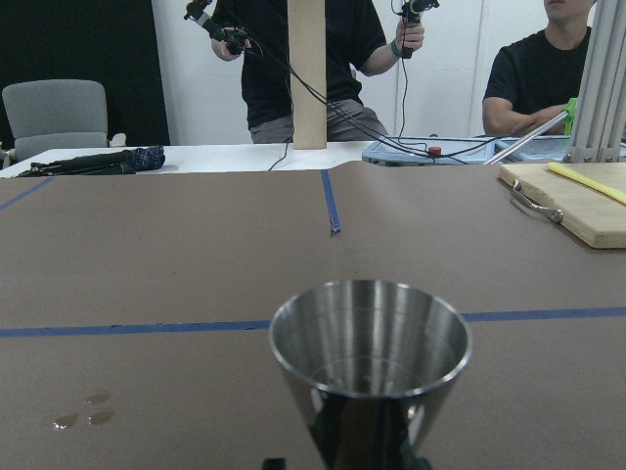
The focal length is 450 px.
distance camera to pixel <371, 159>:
108.6 cm.
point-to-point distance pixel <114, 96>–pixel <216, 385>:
234.0 cm.
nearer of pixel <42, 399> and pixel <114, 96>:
Pixel <42, 399>.
